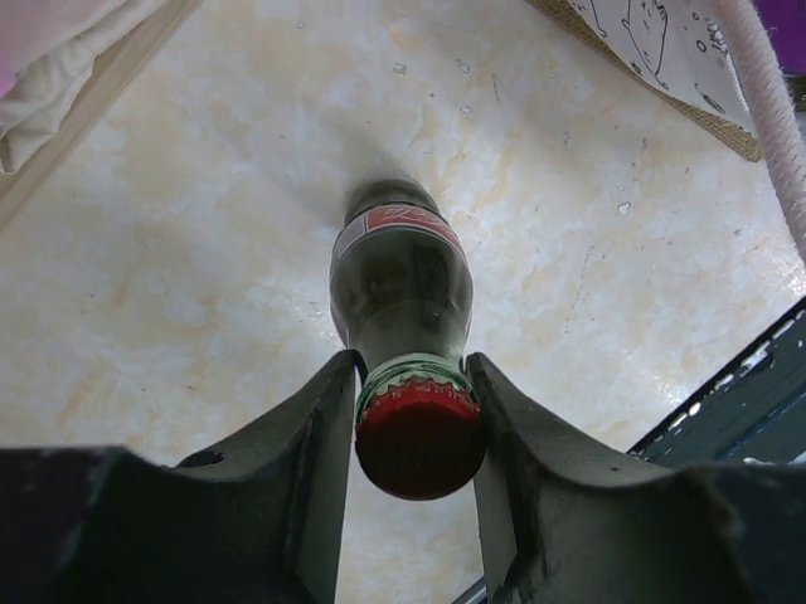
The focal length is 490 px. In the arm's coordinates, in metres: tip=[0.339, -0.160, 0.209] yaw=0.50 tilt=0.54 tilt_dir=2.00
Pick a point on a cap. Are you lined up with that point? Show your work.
Cap: at (421, 443)
Where the gripper would land: (412, 366)
Error right in the image ≈ 0.000 m
Error up in the image ≈ 0.001 m
Image right, in the arm's axes = (cos(yaw), sin(yaw)) = (cos(0.50), sin(0.50)) = (0.878, 0.479)
Image up, in the arm's axes = (-sin(yaw), cos(yaw)) = (-0.479, 0.878)
Move = error right * image right + error up * image up = 0.000 * (0.878, 0.479) + 0.001 * (-0.479, 0.878) = (0.000, 0.001) m
Target = tip + move = (0.339, -0.160) + (0.000, 0.001) = (0.339, -0.159) m
Distance to move = sqrt(0.000^2 + 0.001^2) = 0.001 m
Lined up (within 0.02 m)? 0.001 < 0.02, so yes
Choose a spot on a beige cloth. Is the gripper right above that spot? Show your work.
Beige cloth: at (54, 63)
Where the gripper would land: (412, 366)
Error right in the image ≈ -0.157 m
Error up in the image ≈ 0.100 m
Image right, in the arm's axes = (cos(yaw), sin(yaw)) = (cos(0.50), sin(0.50)) = (0.878, 0.479)
Image up, in the arm's axes = (-sin(yaw), cos(yaw)) = (-0.479, 0.878)
Move = error right * image right + error up * image up = -0.157 * (0.878, 0.479) + 0.100 * (-0.479, 0.878) = (-0.186, 0.013) m
Target = tip + move = (0.339, -0.160) + (-0.186, 0.013) = (0.153, -0.147) m
Distance to move = sqrt((-0.186)^2 + 0.013^2) = 0.186 m
Lined up (within 0.02 m)? 0.186 >= 0.02, so no
